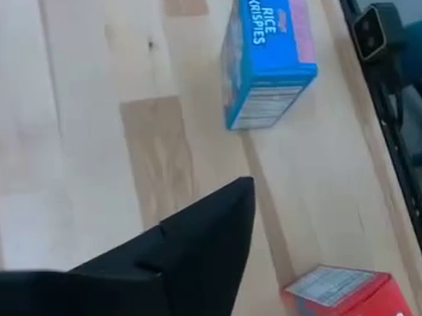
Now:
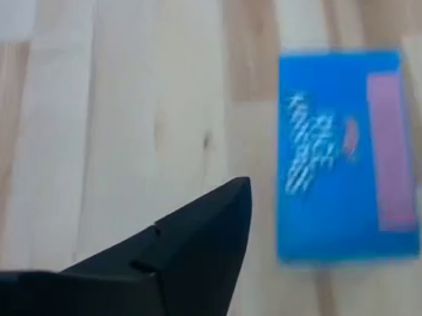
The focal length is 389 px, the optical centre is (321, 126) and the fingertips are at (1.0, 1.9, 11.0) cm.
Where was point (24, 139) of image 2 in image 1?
out of view
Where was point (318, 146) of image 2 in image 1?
[268, 22]
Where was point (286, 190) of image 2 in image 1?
[254, 42]
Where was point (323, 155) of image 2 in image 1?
[271, 26]
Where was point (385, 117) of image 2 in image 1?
[298, 14]
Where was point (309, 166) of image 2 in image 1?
[264, 31]
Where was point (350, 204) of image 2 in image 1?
[285, 51]
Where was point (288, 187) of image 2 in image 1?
[255, 40]
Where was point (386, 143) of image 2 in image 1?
[300, 26]
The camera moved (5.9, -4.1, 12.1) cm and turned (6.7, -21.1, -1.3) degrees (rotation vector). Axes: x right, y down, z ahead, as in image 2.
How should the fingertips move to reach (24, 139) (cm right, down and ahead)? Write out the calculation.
Match in image 1: out of view, so can't triangulate
Estimated depth: about 24.8 cm
Right of the camera: about -19.2 cm
Down from the camera: about 0.8 cm
From the fingertips = (right, down, depth) - fingertips = (-19.2, 0.8, 24.8) - (1.0, 1.9, 11.0) = (-20.2, -1.1, 13.8) cm
Between the fingers? no
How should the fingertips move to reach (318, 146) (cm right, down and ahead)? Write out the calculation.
Match in image 1: (268, 22)
Lens distortion: small
Without the rotation = (268, 22) rotated by (-6.7, 21.1, 1.3) degrees = (415, 69)
Shift in x = 415 - 318 = 97 px
Pixels from centre = 415 - 321 = 94 px
Depth = (focal length * move right - pixels from centre * move ahead) / shift = (389 * 5.9 - 94 * 12.1) / 97 = (2295.1 - 1137.4) / 97 = 1157.7 / 97 = 11.9 cm
Right of the camera = (x - centre x) * depth / focal length = (318 - 321) * 11.9 / 389 = -0.1 cm
Down from the camera = (y - centre y) * depth / focal length = (146 - 126) * 11.9 / 389 = 0.6 cm
From the fingertips = (right, down, depth) - fingertips = (-0.1, 0.6, 11.9) - (1.0, 1.9, 11.0) = (-1.1, -1.3, 0.9) cm
Between the fingers? maybe
